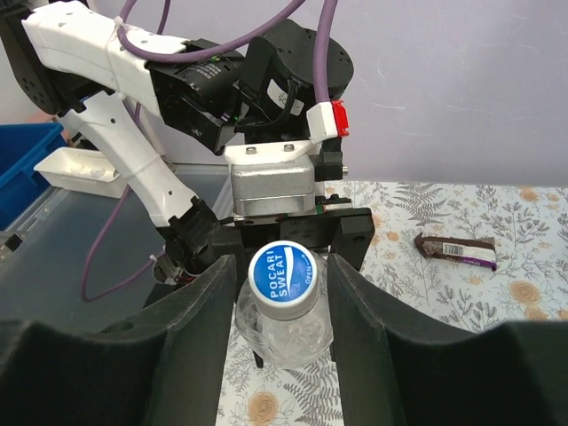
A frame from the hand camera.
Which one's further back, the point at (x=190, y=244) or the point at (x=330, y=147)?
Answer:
The point at (x=190, y=244).
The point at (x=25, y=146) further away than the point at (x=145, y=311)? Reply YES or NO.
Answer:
YES.
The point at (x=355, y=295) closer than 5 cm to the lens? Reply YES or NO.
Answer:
NO.
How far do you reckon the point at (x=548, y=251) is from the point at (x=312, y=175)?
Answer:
56.3 cm.
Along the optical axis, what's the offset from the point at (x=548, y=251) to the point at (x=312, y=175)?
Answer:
-38.0 cm.
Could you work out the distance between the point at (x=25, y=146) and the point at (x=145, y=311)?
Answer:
123.0 cm.
